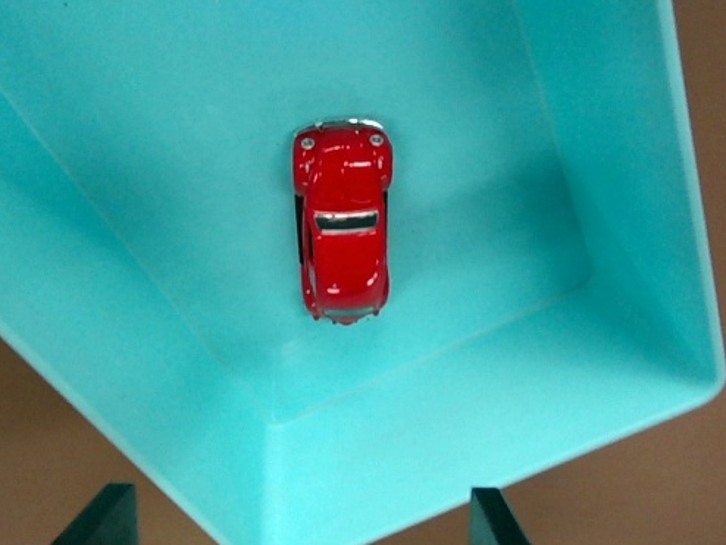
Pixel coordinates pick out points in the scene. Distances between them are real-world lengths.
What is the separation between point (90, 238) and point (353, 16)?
161 mm

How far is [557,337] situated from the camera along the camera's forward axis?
326mm

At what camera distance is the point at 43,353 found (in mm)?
205

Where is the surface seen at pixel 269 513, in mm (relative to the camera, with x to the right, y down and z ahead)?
(-51, 133, 306)

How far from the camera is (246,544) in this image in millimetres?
276

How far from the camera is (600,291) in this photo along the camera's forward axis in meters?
0.333

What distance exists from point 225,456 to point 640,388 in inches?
8.40

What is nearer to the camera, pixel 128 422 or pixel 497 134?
pixel 128 422

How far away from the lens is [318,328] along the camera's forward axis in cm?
33.1

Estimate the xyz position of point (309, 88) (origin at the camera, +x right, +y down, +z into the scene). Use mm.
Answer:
(-25, -86, 271)

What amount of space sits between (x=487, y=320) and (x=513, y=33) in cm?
16.0

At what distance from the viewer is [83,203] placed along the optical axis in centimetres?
27.5

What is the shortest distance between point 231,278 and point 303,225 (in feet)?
0.203

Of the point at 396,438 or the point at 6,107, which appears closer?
the point at 6,107

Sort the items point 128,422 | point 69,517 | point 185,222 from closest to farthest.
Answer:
point 128,422 < point 185,222 < point 69,517

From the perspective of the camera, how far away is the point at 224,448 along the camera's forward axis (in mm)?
298

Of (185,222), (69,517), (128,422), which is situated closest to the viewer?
(128,422)

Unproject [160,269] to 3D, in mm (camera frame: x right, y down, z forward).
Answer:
(-108, -1, 301)

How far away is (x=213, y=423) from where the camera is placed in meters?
0.299

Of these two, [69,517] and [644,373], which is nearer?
[644,373]

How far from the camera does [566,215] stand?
12.64 inches

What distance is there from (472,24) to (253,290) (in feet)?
0.569

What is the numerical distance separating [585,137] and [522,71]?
4.6 centimetres
